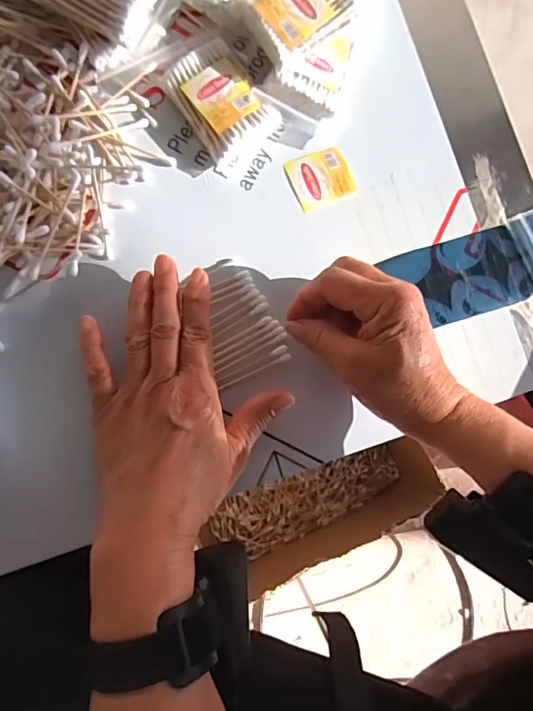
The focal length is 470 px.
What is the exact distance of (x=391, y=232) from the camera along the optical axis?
35.2 cm

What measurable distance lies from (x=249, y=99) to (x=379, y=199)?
11.7cm

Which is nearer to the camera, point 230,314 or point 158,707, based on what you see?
point 158,707

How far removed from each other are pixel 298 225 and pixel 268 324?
77 millimetres

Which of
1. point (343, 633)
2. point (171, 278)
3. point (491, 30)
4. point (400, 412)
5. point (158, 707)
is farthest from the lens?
point (491, 30)

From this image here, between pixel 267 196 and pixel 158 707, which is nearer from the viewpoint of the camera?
pixel 158 707

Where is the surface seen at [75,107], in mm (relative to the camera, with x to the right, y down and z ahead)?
(-130, -169, 322)

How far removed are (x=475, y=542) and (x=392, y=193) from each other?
24.8 cm

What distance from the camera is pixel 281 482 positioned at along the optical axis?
29.26 inches

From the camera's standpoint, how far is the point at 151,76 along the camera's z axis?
34.0 centimetres

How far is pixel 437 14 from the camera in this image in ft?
1.229

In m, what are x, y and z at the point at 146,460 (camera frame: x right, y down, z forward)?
(-0.067, 0.059, 0.267)

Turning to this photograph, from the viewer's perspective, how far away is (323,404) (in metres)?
0.353

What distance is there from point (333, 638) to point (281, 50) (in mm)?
411

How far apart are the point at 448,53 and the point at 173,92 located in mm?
217

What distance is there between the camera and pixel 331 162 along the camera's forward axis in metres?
0.349

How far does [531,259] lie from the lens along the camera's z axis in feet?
1.184

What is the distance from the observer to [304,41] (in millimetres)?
323

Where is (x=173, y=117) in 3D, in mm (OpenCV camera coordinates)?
(-67, -172, 340)

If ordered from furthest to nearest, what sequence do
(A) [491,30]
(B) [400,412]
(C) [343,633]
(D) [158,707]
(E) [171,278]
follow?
(A) [491,30] → (C) [343,633] → (E) [171,278] → (B) [400,412] → (D) [158,707]

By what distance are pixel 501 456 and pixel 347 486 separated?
20.57 inches

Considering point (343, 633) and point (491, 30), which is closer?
point (343, 633)

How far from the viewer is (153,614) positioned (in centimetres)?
23.4
